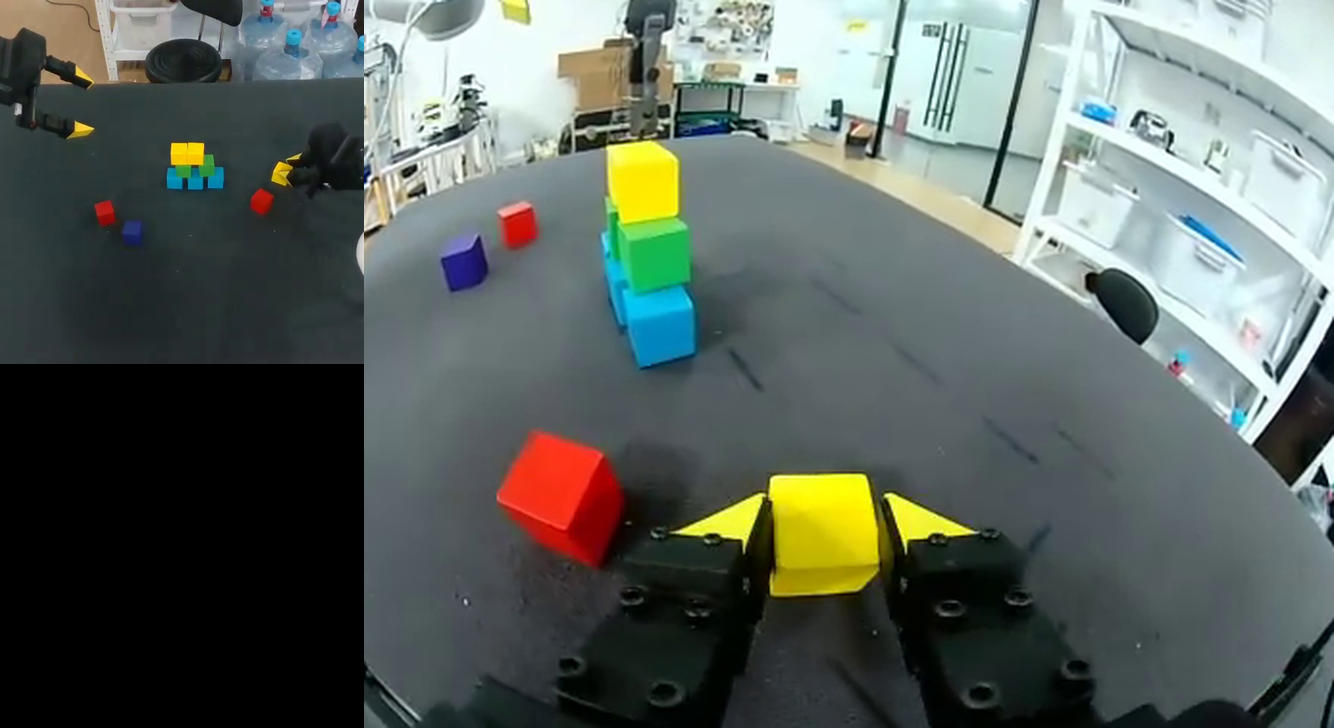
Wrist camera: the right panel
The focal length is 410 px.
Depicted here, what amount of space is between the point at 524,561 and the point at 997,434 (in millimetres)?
209

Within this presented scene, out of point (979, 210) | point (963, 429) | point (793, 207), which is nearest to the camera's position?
point (963, 429)

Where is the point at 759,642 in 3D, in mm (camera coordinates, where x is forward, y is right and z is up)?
(101, -27, -85)

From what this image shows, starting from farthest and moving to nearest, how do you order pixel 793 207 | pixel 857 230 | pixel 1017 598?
pixel 793 207 → pixel 857 230 → pixel 1017 598

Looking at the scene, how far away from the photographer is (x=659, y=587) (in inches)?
2.39

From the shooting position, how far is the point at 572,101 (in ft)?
8.37

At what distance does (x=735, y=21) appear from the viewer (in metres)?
3.10

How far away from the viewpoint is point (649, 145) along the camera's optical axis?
0.18m

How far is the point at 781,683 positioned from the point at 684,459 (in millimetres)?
91

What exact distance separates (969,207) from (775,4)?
126.44 inches

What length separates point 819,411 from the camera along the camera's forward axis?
18.0cm

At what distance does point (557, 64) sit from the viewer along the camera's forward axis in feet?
7.26

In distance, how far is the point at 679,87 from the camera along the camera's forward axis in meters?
3.10

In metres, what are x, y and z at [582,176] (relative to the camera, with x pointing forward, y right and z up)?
(0.403, -0.345, 0.241)

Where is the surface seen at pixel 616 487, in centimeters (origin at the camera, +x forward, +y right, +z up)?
(11.7, -7.8, -4.3)

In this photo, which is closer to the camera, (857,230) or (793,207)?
(857,230)

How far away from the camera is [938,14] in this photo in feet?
9.22

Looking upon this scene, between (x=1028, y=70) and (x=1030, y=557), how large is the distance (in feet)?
12.27

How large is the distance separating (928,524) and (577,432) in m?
0.14

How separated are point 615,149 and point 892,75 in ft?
14.90

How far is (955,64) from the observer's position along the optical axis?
2989 millimetres

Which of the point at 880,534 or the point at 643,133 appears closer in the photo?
the point at 880,534

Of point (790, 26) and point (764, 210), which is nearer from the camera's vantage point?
point (764, 210)
